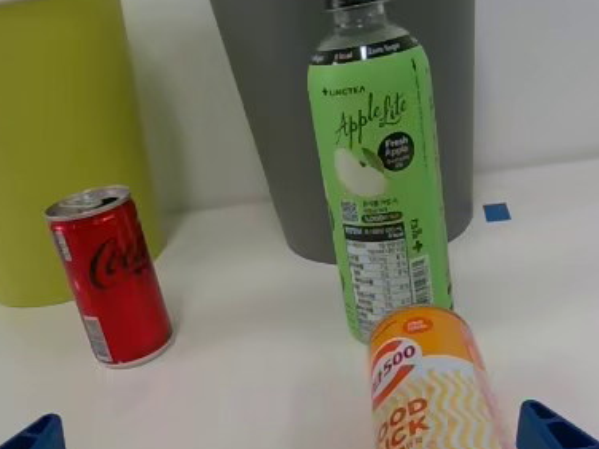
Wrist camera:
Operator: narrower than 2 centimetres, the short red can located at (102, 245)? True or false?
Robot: False.
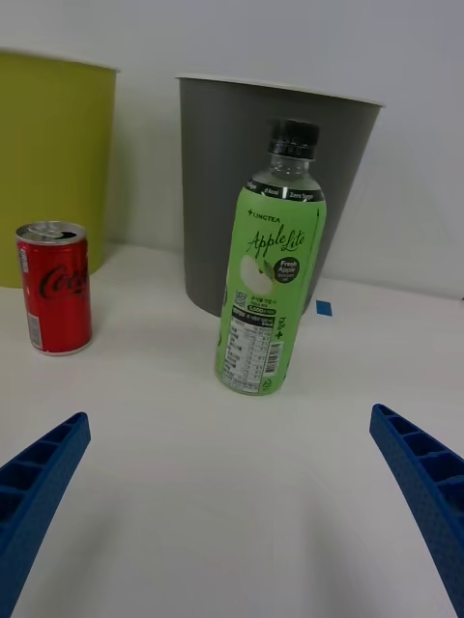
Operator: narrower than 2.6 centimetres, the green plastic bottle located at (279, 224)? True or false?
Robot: False.
